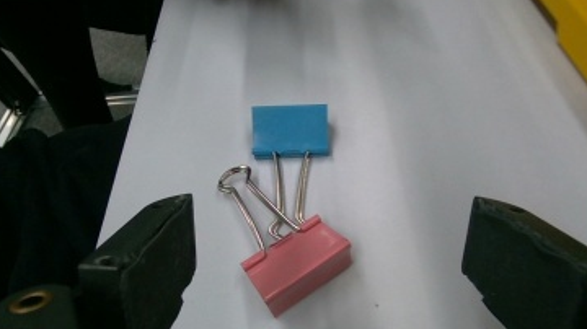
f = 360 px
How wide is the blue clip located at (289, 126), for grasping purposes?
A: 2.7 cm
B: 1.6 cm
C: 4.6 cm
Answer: A
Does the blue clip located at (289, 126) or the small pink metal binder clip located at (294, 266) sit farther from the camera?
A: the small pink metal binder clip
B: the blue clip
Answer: B
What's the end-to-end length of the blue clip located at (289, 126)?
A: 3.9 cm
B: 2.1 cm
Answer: A
